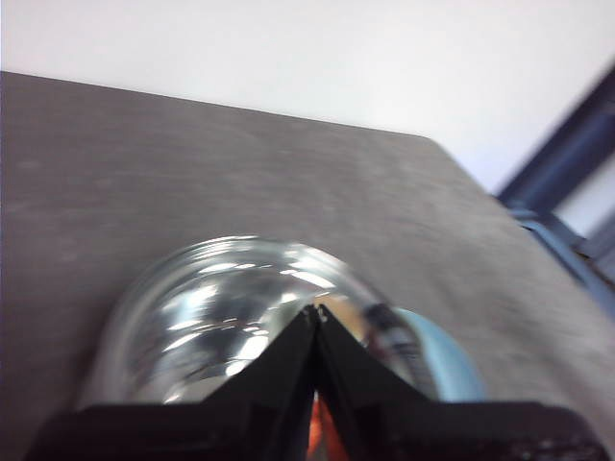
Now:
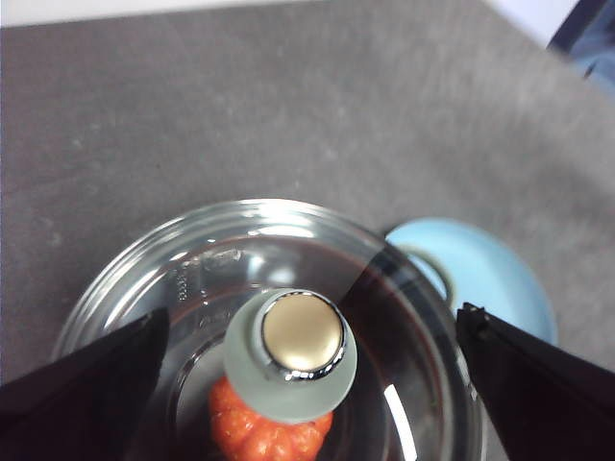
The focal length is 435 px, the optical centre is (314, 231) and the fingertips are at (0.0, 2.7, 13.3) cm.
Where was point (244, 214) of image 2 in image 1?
[281, 253]
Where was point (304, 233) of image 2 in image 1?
[322, 283]
